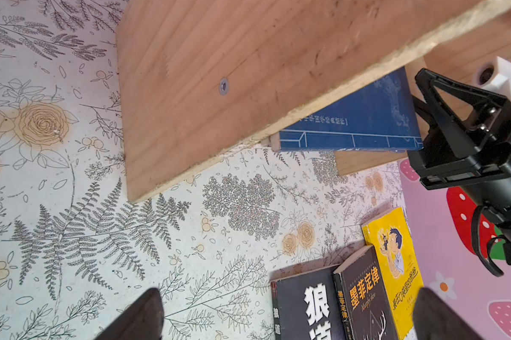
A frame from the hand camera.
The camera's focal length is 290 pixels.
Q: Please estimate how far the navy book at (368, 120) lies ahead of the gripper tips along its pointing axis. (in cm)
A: Around 14.7 cm.
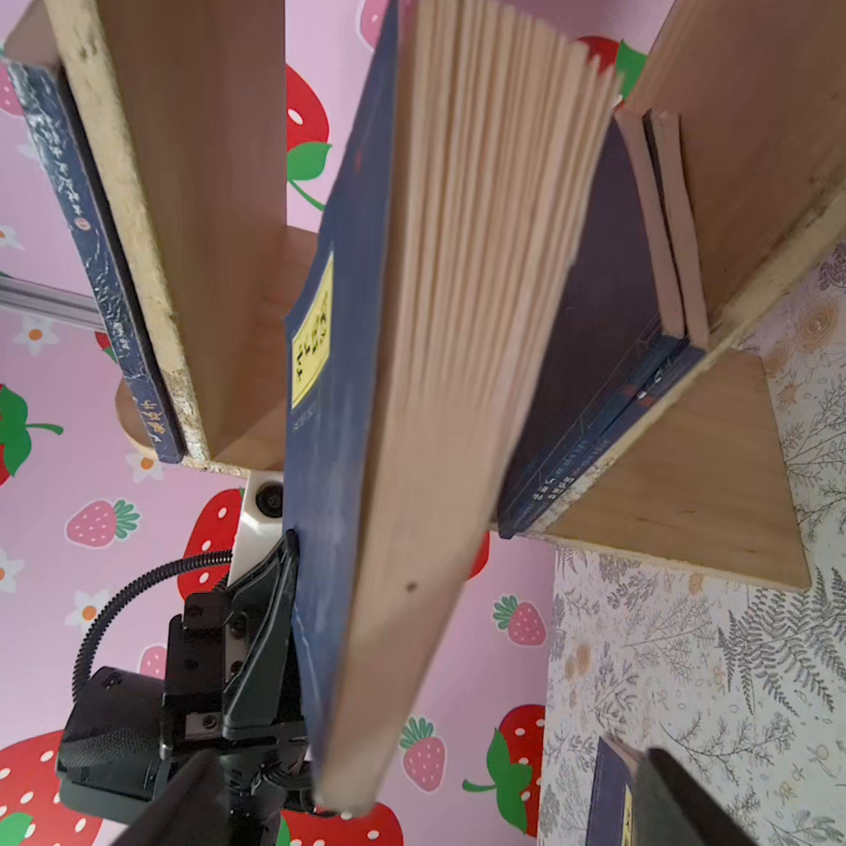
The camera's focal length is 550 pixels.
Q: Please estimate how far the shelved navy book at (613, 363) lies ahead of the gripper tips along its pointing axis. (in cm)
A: Around 16.7 cm.
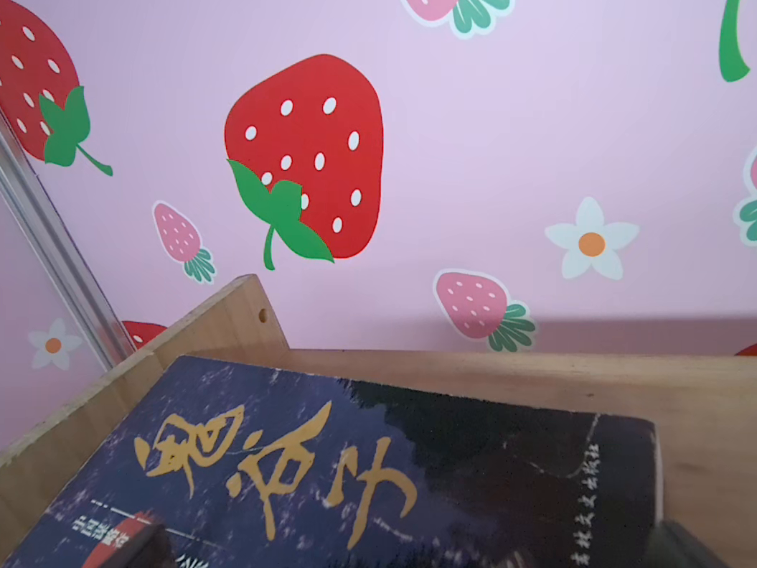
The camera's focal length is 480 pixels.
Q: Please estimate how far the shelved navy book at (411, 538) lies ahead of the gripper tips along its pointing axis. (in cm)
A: Around 3.1 cm.
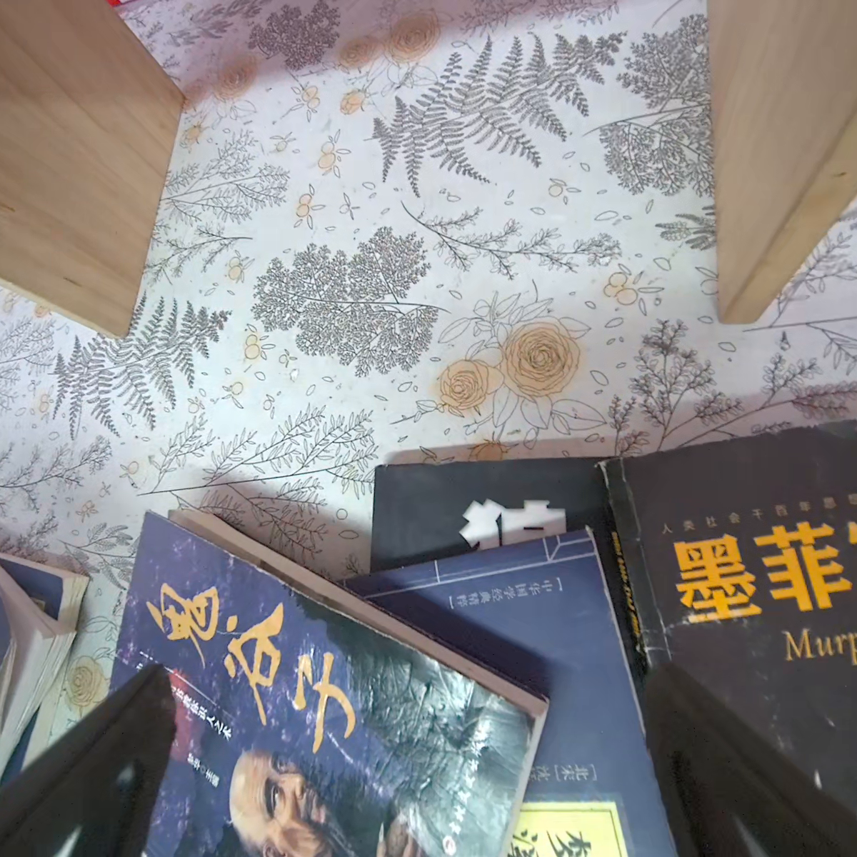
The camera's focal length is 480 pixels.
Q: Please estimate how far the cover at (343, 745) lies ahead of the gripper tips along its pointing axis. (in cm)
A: Around 5.8 cm.
